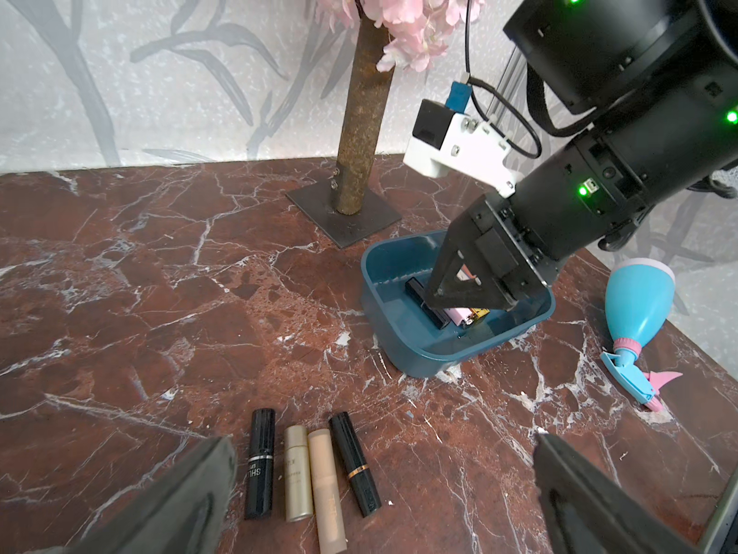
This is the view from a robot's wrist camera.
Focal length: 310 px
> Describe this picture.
A black robot arm reaches into a blue bin on a reddish-brown marble surface, with four cosmetic tubes in front, a spray bottle to the right and a fake tree with pink flowers behind.
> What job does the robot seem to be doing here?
It seems to be moving small cosmetic items into or out of a container.
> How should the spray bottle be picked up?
Grip it gently around its rounded body and keep clear of the trigger so it doesn't spray.
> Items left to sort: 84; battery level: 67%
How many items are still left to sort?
There are 84 items left to sort.
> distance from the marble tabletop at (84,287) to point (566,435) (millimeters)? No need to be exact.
553
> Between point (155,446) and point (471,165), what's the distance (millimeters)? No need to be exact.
327
